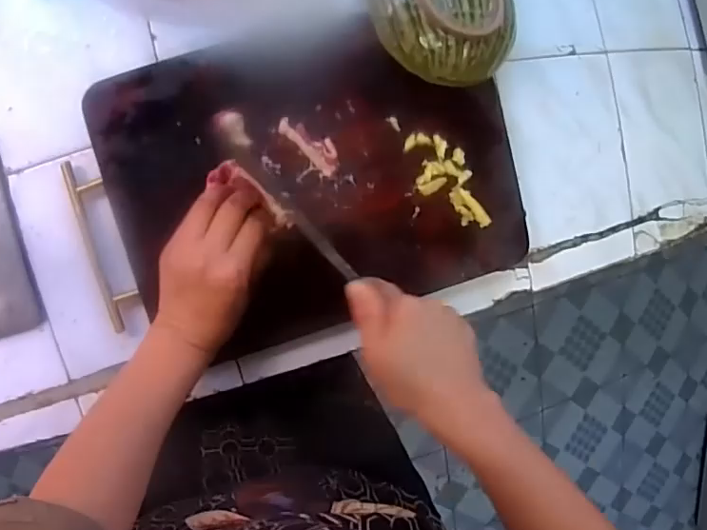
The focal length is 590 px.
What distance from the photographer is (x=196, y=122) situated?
0.452 m

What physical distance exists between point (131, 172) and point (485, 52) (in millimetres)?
313

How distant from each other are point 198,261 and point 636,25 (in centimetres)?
54.2

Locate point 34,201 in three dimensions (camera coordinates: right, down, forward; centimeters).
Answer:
(-26.6, -5.9, 44.1)

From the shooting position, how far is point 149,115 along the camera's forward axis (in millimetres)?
441

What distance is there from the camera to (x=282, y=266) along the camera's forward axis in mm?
561

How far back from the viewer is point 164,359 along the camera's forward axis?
1.329ft

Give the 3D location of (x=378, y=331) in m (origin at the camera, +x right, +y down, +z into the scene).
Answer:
(0.018, 0.046, 0.408)

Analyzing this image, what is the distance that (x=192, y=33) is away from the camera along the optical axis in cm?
45.8

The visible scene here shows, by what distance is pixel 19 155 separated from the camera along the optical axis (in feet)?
1.424

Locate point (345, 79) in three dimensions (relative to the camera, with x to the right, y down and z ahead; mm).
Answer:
(-5, -157, 480)

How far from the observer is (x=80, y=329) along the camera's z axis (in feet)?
1.536

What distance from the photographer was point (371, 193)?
50.1 cm

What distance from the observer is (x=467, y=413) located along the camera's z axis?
399mm
